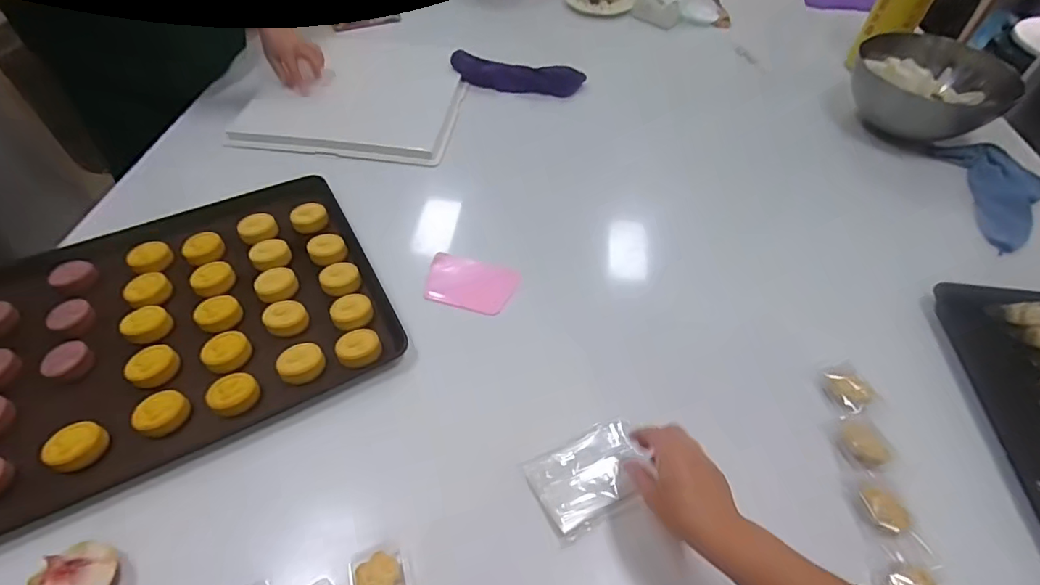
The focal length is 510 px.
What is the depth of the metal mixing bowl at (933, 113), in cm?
100.1
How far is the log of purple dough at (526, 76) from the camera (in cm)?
108.2
